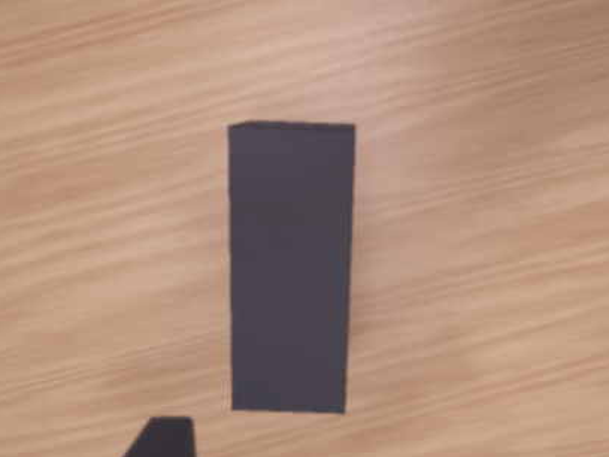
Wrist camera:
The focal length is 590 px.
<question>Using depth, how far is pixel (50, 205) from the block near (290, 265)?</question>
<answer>~115 mm</answer>
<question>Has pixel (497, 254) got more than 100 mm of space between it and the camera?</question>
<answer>yes</answer>
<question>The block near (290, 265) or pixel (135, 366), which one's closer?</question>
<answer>the block near (290, 265)</answer>
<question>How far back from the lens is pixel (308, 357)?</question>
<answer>~213 mm</answer>
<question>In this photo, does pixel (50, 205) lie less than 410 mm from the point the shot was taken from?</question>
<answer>yes</answer>
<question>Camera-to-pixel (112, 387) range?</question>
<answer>~273 mm</answer>
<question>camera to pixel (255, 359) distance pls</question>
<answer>~215 mm</answer>
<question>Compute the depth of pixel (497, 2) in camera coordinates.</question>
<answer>~223 mm</answer>
